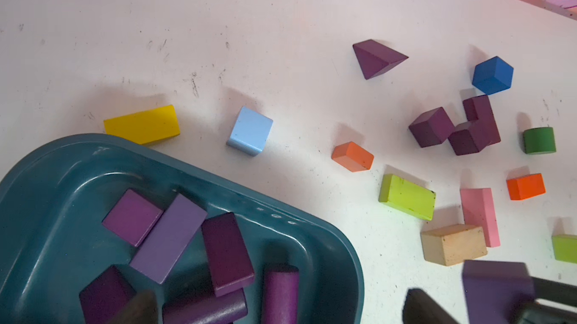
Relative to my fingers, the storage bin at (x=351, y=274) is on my right.
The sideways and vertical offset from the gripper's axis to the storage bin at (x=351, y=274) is 5.6 centimeters to the right and 9.6 centimeters down.
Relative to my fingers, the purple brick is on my right.
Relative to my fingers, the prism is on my right.
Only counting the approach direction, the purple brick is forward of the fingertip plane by 3.5 centimeters.
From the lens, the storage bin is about 22.1 centimeters away.
